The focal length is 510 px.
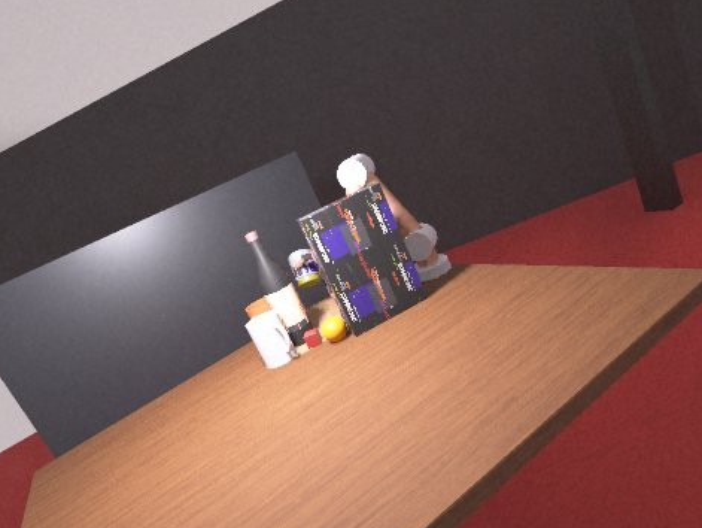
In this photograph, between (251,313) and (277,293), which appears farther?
(251,313)

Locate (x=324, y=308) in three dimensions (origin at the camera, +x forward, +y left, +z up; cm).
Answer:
(149.3, 7.8, -12.8)

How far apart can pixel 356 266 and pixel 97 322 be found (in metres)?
0.920

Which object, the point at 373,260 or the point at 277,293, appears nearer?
the point at 373,260

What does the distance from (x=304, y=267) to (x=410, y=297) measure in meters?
0.365

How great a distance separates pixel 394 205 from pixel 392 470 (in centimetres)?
76.0

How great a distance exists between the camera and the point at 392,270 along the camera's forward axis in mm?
1178

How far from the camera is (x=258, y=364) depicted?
128.0 centimetres

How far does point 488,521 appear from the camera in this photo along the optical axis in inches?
66.00

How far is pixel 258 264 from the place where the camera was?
1.247 metres

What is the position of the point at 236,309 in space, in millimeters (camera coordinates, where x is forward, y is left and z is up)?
(1777, 398, -158)

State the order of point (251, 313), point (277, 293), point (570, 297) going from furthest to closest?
1. point (251, 313)
2. point (277, 293)
3. point (570, 297)

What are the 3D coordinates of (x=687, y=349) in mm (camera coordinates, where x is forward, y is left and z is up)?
(2060, -1345, -343)

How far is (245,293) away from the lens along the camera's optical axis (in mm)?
1790

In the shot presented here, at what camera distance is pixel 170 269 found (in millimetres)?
1676

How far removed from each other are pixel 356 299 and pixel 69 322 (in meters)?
0.951

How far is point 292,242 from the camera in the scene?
1.869m

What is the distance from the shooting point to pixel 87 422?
1.568 metres

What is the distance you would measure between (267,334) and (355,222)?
329 mm

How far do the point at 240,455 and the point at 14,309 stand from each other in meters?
1.004

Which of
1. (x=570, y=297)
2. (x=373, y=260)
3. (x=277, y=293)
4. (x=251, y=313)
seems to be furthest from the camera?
(x=251, y=313)

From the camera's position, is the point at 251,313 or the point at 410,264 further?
the point at 251,313

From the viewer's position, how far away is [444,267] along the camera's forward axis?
1317 mm
